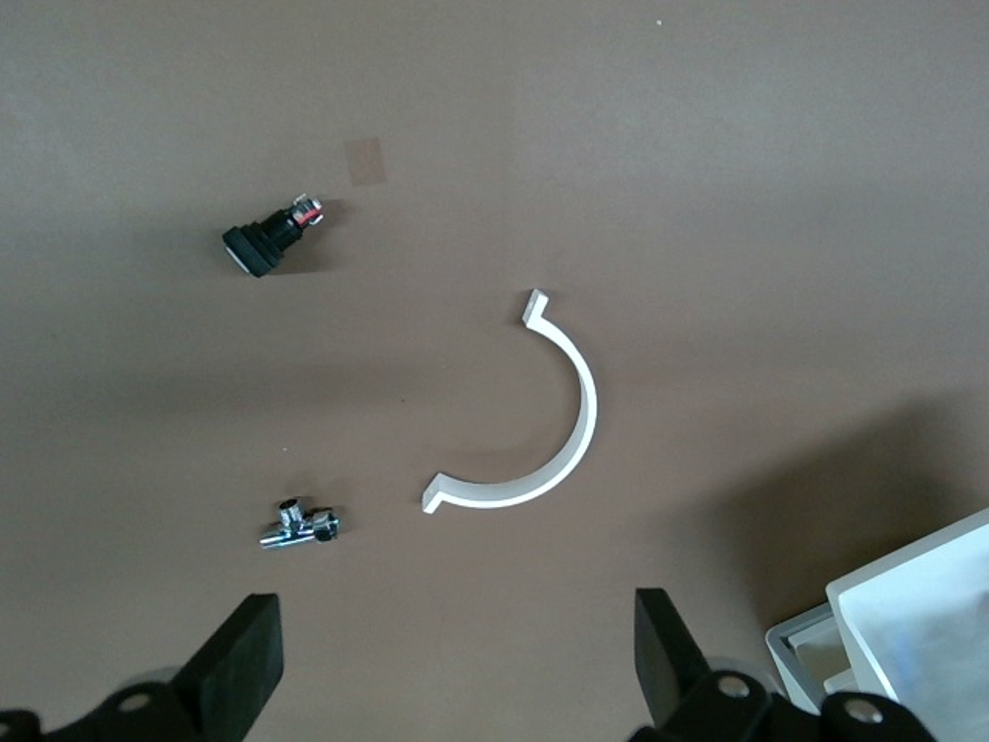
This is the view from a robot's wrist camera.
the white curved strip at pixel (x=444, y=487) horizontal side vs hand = Left
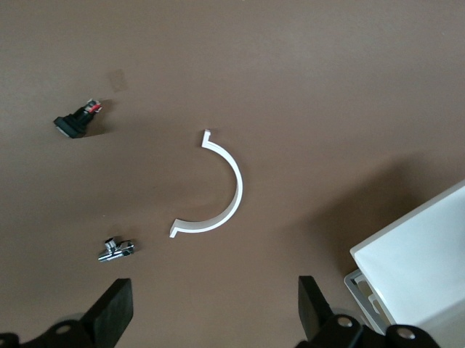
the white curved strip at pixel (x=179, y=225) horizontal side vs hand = Left
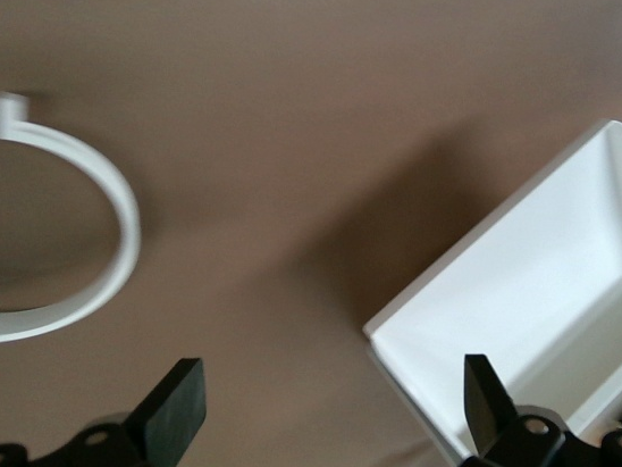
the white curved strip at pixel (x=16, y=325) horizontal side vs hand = Left
